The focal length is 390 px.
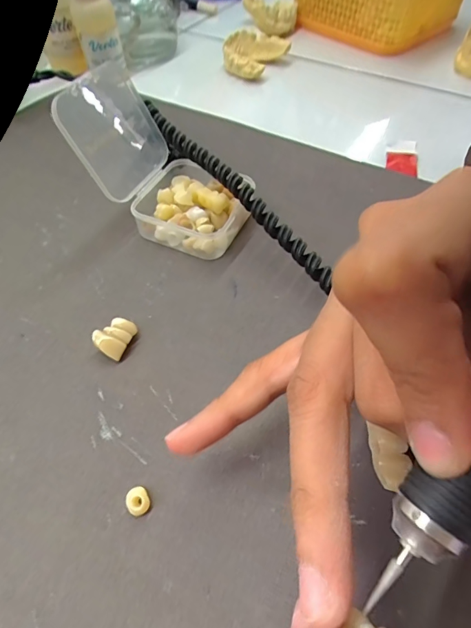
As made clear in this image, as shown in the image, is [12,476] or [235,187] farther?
[235,187]

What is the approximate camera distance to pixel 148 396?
0.157 metres

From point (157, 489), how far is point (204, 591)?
3.4 cm

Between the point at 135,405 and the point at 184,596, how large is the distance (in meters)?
0.066

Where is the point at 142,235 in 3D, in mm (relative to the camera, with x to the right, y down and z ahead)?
(-52, -44, 217)

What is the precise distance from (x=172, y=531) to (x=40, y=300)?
0.121 meters

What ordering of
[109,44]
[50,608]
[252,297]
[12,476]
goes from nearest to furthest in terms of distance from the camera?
1. [50,608]
2. [12,476]
3. [252,297]
4. [109,44]

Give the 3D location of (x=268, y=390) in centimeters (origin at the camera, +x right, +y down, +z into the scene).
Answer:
(1.1, 2.5, 12.7)

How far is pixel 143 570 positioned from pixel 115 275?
131 mm

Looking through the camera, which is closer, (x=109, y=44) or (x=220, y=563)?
(x=220, y=563)

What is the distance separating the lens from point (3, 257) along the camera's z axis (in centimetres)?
20.6

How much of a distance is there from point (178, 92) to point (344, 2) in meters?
0.173

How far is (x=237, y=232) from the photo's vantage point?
8.49 inches

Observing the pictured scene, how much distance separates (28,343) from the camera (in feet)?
0.558

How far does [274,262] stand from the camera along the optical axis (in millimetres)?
204

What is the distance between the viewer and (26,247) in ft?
0.692

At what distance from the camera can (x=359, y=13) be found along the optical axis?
35.7 centimetres

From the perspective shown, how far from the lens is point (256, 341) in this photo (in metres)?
0.177

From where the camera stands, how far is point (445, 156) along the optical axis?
1.205 ft

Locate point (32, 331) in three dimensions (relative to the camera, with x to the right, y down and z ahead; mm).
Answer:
(-91, 8, 173)

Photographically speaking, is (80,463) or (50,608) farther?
(80,463)

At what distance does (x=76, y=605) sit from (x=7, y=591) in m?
0.023

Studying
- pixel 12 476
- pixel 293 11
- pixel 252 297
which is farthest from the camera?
pixel 293 11
